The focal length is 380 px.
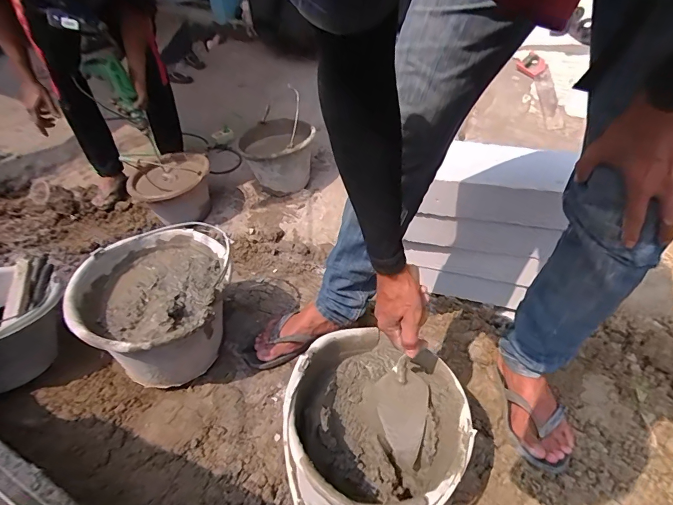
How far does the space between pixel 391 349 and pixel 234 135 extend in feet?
4.401

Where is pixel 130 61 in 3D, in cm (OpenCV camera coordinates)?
(-61.0, -56.7, 113.7)

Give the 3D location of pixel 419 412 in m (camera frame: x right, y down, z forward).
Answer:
(0.123, 0.236, 0.566)

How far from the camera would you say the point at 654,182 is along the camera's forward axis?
0.427 m

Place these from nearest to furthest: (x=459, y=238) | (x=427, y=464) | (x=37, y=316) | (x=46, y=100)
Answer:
(x=427, y=464) → (x=37, y=316) → (x=459, y=238) → (x=46, y=100)

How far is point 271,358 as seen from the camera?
29.42 inches

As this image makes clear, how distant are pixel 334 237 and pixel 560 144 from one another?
0.953m

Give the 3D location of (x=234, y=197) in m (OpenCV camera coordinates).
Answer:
(-0.382, -0.207, 1.437)

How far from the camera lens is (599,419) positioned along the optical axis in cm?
73.2

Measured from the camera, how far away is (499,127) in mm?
1556

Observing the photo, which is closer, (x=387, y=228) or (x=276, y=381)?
(x=387, y=228)

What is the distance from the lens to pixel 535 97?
1.556 metres

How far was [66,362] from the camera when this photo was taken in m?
0.736

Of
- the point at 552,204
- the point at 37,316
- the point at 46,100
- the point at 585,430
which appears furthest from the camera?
the point at 46,100

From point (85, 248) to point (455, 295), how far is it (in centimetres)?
99.7

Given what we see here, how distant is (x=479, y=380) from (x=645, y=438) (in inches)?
11.93

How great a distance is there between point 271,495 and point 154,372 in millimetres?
282

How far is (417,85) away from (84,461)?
771 mm

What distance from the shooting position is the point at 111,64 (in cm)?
109.8

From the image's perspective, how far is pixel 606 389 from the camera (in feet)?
2.548

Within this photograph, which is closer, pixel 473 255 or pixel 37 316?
pixel 37 316

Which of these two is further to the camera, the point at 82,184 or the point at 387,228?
the point at 82,184

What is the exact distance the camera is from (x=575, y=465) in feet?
2.144
